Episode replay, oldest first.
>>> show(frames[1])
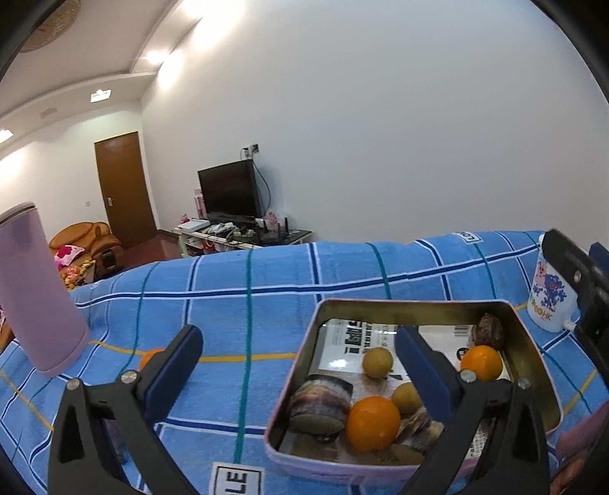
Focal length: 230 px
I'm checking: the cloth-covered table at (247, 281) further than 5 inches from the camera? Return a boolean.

true

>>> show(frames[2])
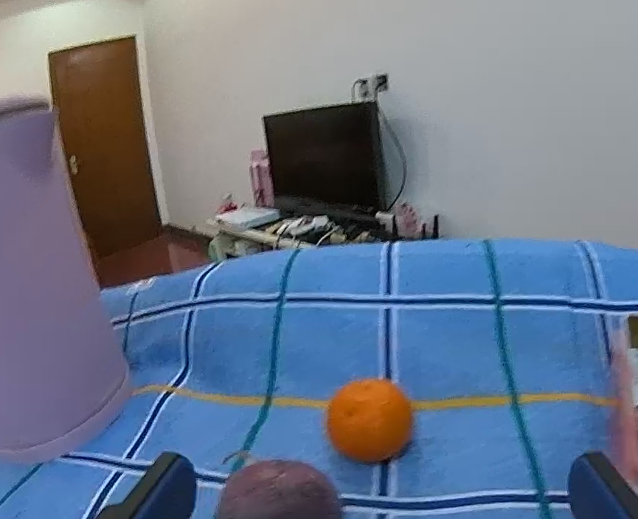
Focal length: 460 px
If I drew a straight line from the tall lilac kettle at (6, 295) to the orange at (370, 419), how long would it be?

9.0 inches

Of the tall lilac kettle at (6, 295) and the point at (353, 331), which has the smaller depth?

the tall lilac kettle at (6, 295)

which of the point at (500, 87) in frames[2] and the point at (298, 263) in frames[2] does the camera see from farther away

the point at (500, 87) in frames[2]

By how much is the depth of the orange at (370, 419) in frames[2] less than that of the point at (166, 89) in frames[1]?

74.4 inches

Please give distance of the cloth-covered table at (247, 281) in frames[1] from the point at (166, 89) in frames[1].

133.8 inches

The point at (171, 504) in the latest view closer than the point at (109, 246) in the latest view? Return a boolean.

true

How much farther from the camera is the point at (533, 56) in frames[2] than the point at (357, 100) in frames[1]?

7.5 inches

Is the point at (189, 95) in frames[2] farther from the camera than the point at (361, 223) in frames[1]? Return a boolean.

true

